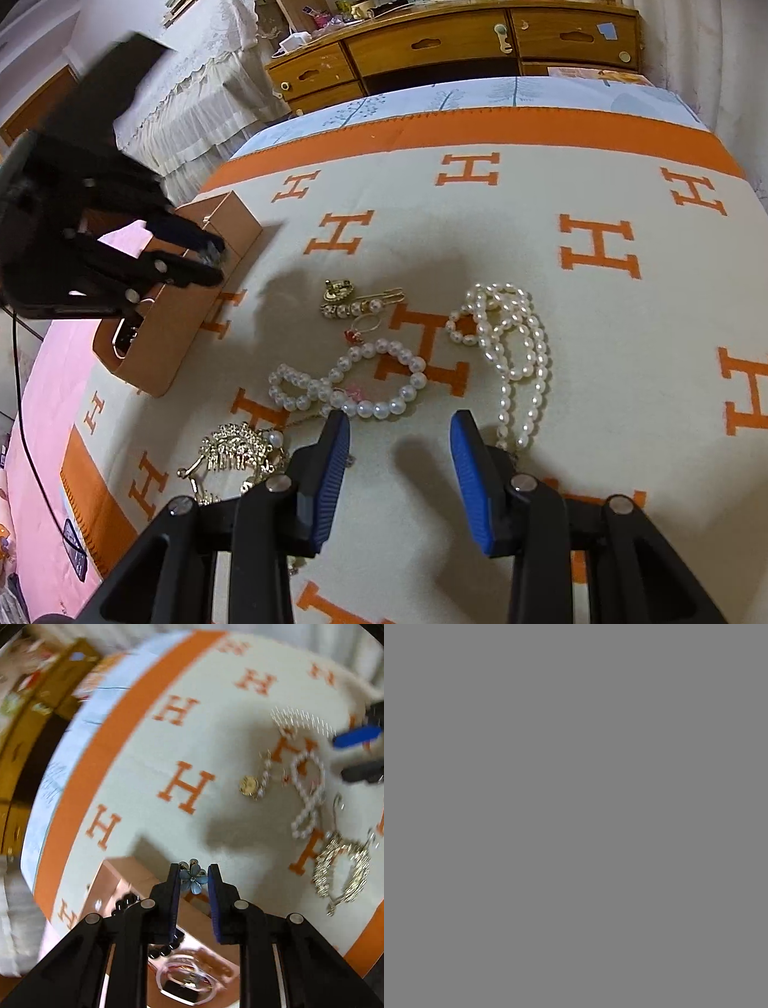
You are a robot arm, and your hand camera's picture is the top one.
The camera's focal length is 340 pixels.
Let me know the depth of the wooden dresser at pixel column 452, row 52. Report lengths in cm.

approximately 72.0 centimeters

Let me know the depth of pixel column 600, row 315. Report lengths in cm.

approximately 13.7 centimeters

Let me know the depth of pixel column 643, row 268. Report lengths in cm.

approximately 13.9 centimeters

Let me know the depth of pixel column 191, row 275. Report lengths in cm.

approximately 18.4 centimeters

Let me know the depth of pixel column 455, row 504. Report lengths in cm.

approximately 11.6 centimeters

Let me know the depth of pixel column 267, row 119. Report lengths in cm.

approximately 112.2 centimeters

